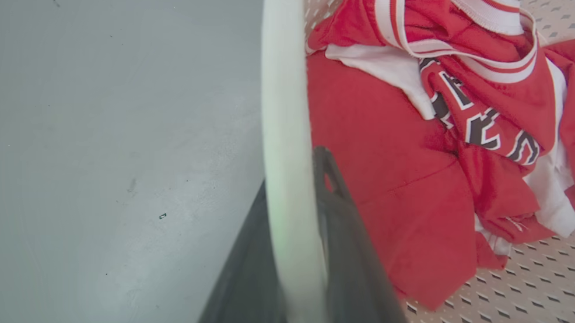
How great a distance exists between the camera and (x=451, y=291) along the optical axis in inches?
8.02

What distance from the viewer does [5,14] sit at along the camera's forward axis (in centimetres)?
39.4

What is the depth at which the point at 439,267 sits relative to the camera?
0.205m

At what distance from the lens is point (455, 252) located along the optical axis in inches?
8.11

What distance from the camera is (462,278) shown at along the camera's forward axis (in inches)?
8.01

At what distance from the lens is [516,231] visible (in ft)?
0.788

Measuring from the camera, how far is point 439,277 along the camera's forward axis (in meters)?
0.205

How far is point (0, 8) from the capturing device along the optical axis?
39.8 cm

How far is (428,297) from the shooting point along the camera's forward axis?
20.6cm
